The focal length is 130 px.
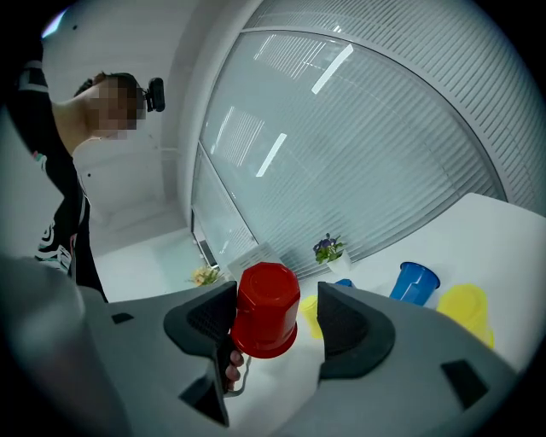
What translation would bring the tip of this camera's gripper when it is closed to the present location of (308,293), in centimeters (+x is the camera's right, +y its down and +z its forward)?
(14.1, 23.8, 34.0)

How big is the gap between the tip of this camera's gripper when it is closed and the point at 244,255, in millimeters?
462

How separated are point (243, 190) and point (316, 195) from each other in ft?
1.64

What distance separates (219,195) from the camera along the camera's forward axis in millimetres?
1084

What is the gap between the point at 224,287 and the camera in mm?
79

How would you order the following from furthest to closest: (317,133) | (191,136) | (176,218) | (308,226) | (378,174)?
(176,218), (191,136), (308,226), (317,133), (378,174)

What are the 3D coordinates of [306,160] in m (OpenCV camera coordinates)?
(0.136, -0.237, 0.494)

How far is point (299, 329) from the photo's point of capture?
0.880 feet

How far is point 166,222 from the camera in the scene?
2254mm

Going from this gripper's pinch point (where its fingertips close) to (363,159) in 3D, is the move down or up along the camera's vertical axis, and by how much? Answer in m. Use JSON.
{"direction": "up", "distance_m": 0.247}

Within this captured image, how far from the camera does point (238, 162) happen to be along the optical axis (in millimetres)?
791

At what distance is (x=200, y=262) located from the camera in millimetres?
2268

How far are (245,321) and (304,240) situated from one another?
55.8 cm

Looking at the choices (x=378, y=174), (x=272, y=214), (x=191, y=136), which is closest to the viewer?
(x=378, y=174)

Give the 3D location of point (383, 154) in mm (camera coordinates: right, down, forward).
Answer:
(344, -200, 306)

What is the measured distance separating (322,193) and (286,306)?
48.2 cm

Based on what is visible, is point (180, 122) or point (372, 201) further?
point (180, 122)

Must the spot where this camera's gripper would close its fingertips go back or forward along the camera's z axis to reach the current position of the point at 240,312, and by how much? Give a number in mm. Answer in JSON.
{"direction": "back", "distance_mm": 30}

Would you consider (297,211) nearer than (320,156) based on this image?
No

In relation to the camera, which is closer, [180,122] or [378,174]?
[378,174]

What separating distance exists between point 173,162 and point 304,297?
9.030ft

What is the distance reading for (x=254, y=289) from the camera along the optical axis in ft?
0.26

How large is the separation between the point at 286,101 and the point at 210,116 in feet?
2.84

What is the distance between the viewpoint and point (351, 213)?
0.43 meters

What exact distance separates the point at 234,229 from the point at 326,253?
0.80 metres

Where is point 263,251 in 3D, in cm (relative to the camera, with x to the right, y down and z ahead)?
(-5.1, 16.3, 61.0)

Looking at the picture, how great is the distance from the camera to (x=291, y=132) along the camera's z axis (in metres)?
0.50
